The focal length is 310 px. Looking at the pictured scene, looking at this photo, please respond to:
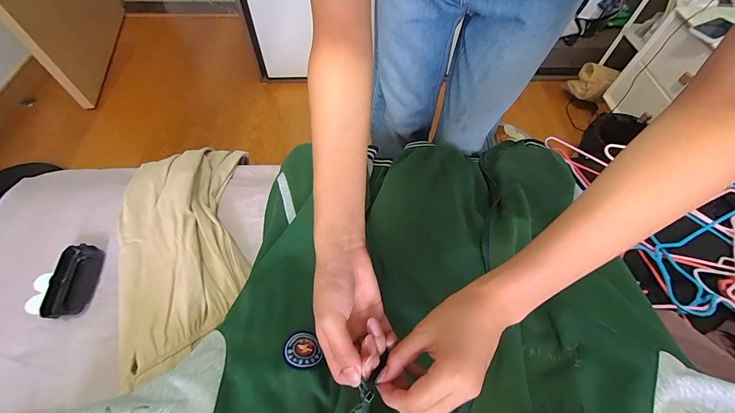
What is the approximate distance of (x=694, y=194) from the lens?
231mm

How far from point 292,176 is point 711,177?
0.518 m

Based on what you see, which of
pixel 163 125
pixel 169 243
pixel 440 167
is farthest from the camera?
pixel 163 125

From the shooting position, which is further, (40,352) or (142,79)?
(142,79)

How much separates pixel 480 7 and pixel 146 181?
2.041 feet

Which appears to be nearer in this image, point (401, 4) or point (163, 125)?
point (401, 4)

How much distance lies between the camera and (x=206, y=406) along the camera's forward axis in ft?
0.962

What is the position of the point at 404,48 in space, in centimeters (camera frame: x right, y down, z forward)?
(6.7, -28.6, 56.2)

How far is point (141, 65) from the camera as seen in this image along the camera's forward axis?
4.831 feet

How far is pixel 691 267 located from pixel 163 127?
164.0 cm

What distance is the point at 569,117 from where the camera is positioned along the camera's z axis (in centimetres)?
139.3

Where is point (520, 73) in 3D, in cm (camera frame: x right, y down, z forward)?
(25.6, -22.4, 52.2)

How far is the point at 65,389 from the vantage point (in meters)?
0.408

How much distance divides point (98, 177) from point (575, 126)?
1.645 m

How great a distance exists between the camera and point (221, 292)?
43.9 centimetres

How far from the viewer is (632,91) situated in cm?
110.0

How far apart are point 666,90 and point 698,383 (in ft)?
3.710

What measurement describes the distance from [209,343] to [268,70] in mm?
1277

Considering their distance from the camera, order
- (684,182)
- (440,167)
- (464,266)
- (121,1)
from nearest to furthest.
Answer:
1. (684,182)
2. (464,266)
3. (440,167)
4. (121,1)

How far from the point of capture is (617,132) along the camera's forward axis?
102.8cm

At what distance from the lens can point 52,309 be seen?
46.3 centimetres

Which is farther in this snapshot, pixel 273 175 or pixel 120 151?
pixel 120 151

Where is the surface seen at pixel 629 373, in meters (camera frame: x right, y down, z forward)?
(0.251, 0.160, 0.298)
